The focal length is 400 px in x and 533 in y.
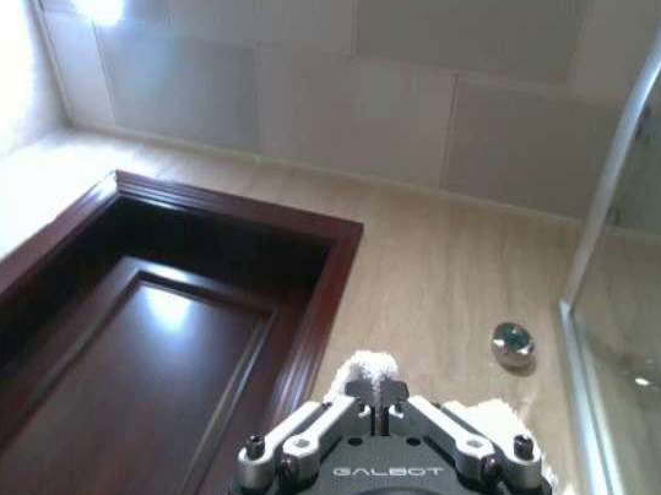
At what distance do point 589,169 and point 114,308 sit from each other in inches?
53.58

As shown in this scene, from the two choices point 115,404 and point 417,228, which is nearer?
point 115,404

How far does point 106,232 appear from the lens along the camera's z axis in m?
1.226

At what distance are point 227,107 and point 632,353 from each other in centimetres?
124.9

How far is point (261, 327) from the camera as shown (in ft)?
3.480

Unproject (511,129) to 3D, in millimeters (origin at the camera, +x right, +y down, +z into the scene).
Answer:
(530, -259, 1138)

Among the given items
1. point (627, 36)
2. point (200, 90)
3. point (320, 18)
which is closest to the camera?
point (627, 36)

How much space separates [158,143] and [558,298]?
54.36 inches

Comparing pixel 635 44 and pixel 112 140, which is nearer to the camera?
pixel 635 44

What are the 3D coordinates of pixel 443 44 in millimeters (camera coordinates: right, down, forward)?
(316, -425, 1106)

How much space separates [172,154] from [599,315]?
4.452ft

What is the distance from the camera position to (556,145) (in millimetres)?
1115

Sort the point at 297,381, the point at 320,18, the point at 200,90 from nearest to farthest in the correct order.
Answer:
1. the point at 297,381
2. the point at 320,18
3. the point at 200,90

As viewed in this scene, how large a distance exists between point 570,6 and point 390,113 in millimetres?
512

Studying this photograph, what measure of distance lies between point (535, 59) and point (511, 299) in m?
0.493

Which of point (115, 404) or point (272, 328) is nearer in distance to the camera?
point (115, 404)

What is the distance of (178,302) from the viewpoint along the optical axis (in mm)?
1119

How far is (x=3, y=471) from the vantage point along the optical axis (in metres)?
0.805

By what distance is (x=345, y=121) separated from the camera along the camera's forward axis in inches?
50.60

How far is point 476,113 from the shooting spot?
1152 mm

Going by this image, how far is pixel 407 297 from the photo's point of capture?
98.4cm

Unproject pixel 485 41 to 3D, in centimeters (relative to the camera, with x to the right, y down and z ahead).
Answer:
(42.1, -42.2, 107.0)

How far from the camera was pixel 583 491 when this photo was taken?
654mm
